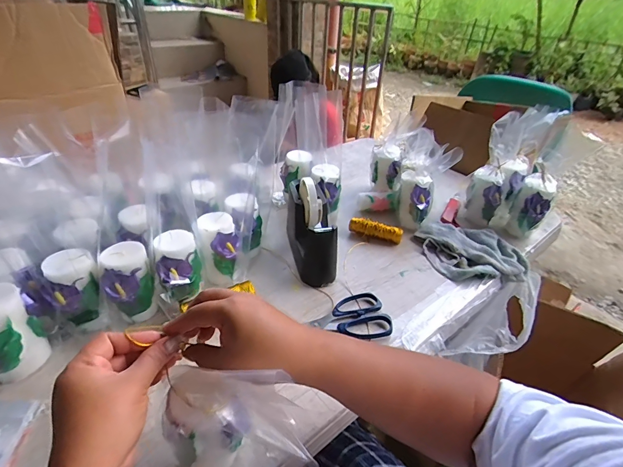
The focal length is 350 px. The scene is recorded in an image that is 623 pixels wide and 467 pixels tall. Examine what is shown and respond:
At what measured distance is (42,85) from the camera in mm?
599

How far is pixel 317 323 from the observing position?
50.3 cm

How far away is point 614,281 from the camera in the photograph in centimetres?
176.6

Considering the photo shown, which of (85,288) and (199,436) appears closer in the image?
(199,436)

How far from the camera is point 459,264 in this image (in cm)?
61.5

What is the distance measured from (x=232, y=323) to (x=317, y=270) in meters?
0.28

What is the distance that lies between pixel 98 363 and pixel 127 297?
0.19 metres

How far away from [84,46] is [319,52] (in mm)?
1877

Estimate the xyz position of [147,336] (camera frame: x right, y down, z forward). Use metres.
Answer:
(-0.140, 0.088, 0.301)

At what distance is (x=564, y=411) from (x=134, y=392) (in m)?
0.33

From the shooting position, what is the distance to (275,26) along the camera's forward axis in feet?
7.73

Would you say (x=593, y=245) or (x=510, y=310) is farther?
(x=593, y=245)

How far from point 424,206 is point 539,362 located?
0.59m

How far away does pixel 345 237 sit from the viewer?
68.7cm

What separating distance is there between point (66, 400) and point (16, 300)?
8.63 inches

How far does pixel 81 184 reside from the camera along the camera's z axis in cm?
51.4

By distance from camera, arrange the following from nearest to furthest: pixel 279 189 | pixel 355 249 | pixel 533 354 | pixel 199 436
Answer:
pixel 199 436 → pixel 355 249 → pixel 279 189 → pixel 533 354

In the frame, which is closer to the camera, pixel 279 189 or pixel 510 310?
pixel 510 310

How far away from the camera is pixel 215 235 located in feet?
1.66

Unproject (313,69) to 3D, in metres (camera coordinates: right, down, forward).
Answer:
(0.008, -0.752, 1.620)

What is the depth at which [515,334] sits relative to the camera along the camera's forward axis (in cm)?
65.3

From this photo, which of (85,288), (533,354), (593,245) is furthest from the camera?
(593,245)

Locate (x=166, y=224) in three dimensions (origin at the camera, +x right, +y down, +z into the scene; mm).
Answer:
(-230, -15, 559)
